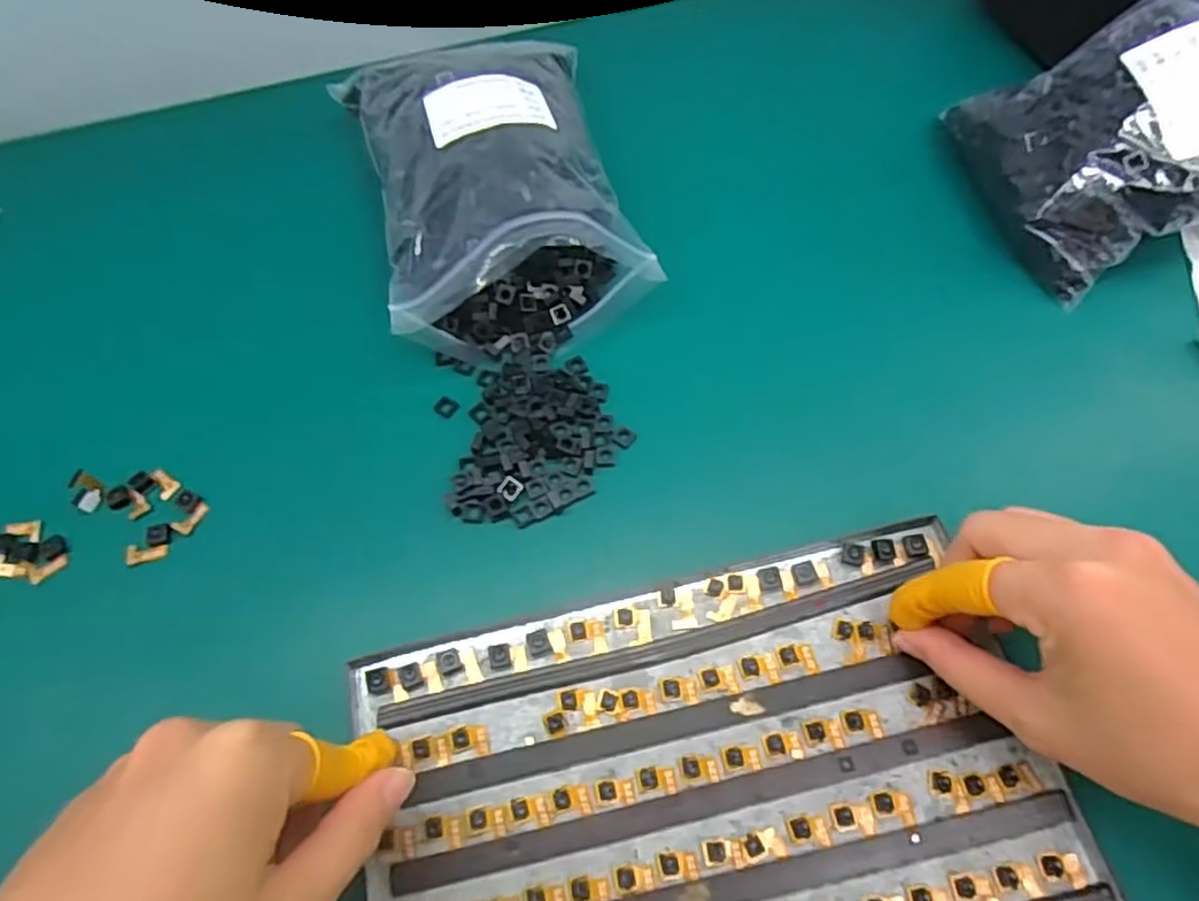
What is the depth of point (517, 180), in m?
0.33
